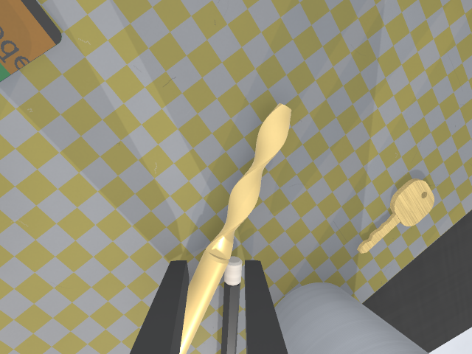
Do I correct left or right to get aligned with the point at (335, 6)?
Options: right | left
right
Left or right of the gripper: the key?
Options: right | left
right
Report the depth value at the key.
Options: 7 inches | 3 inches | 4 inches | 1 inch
7 inches
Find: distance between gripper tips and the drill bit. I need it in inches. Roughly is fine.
1 inch.
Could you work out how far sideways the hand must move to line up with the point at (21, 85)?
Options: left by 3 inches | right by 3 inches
left by 3 inches
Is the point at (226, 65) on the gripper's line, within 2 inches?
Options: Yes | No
No
